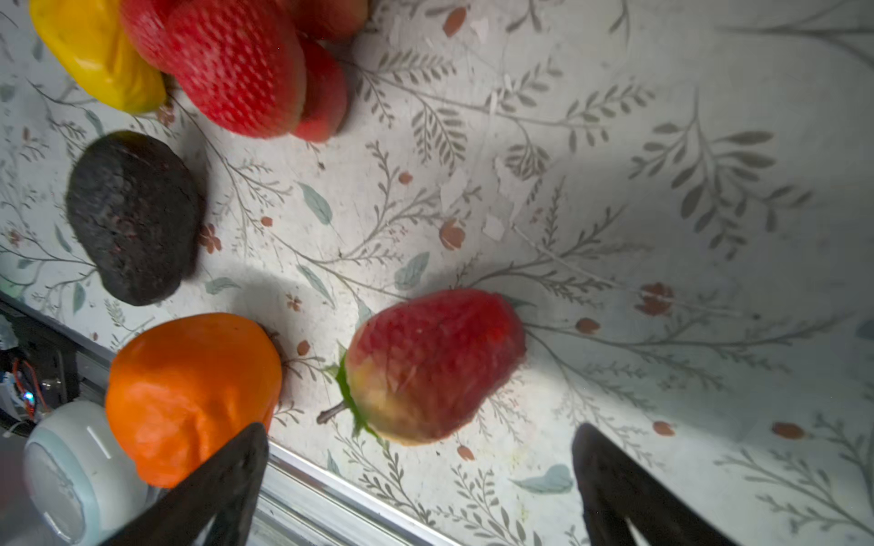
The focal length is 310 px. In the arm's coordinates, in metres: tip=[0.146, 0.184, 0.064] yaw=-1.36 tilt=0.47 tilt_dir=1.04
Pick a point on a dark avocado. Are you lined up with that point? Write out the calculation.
Dark avocado: at (132, 192)
Spot straight below the gripper: (426, 425)
Gap right in the picture ≈ -0.150 m
Gap up in the picture ≈ 0.074 m
Picture right, in the arm's axes = (cos(yaw), sin(yaw)) = (cos(-1.36), sin(-1.36)) = (0.209, -0.978)
Picture up, in the arm's axes = (-sin(yaw), cos(yaw)) = (0.978, 0.209)
Move = gap right × picture right + gap up × picture up = -0.150 × (0.209, -0.978) + 0.074 × (0.978, 0.209) = (0.041, 0.162) m
Target = tip + move = (0.146, 0.184) + (0.041, 0.162) = (0.187, 0.346) m
Length of the move = √(0.041² + 0.162²) = 0.167 m
Lined up (within 0.02 m)? 0.167 ≥ 0.02, so no
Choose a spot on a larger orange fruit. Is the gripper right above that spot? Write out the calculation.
Larger orange fruit: at (195, 376)
Spot straight below the gripper: (426, 425)
Gap right in the picture ≈ -0.106 m
Gap up in the picture ≈ -0.001 m
Picture right, in the arm's axes = (cos(yaw), sin(yaw)) = (cos(-1.36), sin(-1.36)) = (0.209, -0.978)
Picture up, in the arm's axes = (-sin(yaw), cos(yaw)) = (0.978, 0.209)
Move = gap right × picture right + gap up × picture up = -0.106 × (0.209, -0.978) + (-0.001) × (0.978, 0.209) = (-0.023, 0.103) m
Target = tip + move = (0.146, 0.184) + (-0.023, 0.103) = (0.123, 0.287) m
Length of the move = √((-0.023)² + 0.103²) = 0.106 m
Lined up (within 0.02 m)? 0.106 ≥ 0.02, so no
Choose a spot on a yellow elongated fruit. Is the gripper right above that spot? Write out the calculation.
Yellow elongated fruit: at (80, 29)
Spot straight below the gripper: (426, 425)
Gap right in the picture ≈ -0.169 m
Gap up in the picture ≈ 0.142 m
Picture right, in the arm's axes = (cos(yaw), sin(yaw)) = (cos(-1.36), sin(-1.36)) = (0.209, -0.978)
Picture up, in the arm's axes = (-sin(yaw), cos(yaw)) = (0.978, 0.209)
Move = gap right × picture right + gap up × picture up = -0.169 × (0.209, -0.978) + 0.142 × (0.978, 0.209) = (0.104, 0.195) m
Target = tip + move = (0.146, 0.184) + (0.104, 0.195) = (0.250, 0.379) m
Length of the move = √(0.104² + 0.195²) = 0.221 m
Lined up (within 0.02 m)? 0.221 ≥ 0.02, so no
